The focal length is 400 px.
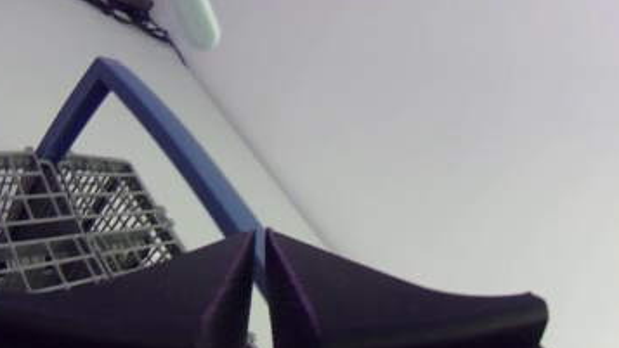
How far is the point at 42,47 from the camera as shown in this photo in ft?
1.603

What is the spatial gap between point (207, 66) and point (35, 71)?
45.2cm

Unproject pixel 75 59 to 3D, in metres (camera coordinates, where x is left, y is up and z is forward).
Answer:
(0.380, 0.182, 0.542)

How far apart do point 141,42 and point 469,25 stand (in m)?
0.683

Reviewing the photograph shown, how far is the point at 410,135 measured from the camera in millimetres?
662

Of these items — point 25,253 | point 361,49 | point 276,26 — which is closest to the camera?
point 25,253

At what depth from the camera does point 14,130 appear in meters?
0.348

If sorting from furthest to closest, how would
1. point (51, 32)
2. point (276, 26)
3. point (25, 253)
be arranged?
point (276, 26) → point (51, 32) → point (25, 253)

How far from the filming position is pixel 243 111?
80.9 centimetres

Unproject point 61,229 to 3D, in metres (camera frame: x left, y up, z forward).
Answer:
(0.142, -0.036, 0.196)

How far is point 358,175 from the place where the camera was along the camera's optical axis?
0.703 m

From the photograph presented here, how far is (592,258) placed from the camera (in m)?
0.521

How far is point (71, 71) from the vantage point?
51.3cm

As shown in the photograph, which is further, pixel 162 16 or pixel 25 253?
pixel 162 16

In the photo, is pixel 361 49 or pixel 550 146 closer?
pixel 550 146

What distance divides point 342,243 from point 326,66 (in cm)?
33.1

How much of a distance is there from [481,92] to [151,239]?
0.561 metres

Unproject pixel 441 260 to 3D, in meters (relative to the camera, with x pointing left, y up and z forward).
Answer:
(-0.226, -0.150, 0.637)

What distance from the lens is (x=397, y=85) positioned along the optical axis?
26.34 inches

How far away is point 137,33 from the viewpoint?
0.812m

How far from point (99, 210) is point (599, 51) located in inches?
28.29

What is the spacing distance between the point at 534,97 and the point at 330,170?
1.272ft
